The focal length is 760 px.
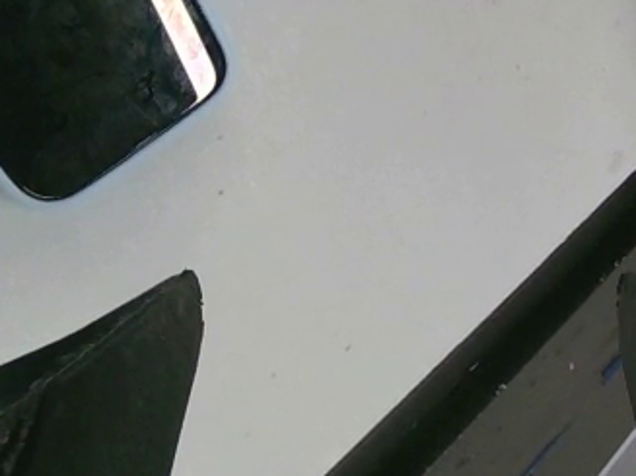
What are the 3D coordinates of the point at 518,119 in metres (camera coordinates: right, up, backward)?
(0.091, 0.054, -0.334)

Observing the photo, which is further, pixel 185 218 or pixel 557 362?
pixel 557 362

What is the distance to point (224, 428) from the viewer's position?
0.280 m

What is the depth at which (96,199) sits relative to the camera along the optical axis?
0.759ft

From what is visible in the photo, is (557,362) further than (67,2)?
Yes

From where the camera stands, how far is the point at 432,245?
0.321 m

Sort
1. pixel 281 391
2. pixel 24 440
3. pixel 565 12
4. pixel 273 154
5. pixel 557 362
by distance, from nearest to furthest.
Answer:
pixel 24 440 → pixel 273 154 → pixel 281 391 → pixel 565 12 → pixel 557 362

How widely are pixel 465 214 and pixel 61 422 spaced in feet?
0.830

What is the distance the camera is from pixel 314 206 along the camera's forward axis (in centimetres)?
27.9

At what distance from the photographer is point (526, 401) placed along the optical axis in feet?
1.261

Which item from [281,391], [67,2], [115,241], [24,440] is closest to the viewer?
[24,440]

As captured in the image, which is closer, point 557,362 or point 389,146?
point 389,146

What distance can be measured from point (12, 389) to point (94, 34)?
0.441 ft

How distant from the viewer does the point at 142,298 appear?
0.134 meters

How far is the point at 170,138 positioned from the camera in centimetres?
24.0

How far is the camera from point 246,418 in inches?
11.22

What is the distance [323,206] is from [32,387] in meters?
0.191

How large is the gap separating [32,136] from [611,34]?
0.279 metres

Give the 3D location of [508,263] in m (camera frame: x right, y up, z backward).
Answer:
(0.091, -0.012, -0.354)

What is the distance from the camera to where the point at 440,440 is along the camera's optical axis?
0.356m

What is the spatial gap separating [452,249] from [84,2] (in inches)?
7.29

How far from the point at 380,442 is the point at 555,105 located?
0.571ft

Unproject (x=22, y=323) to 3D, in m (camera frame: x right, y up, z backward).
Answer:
(-0.083, -0.024, -0.229)
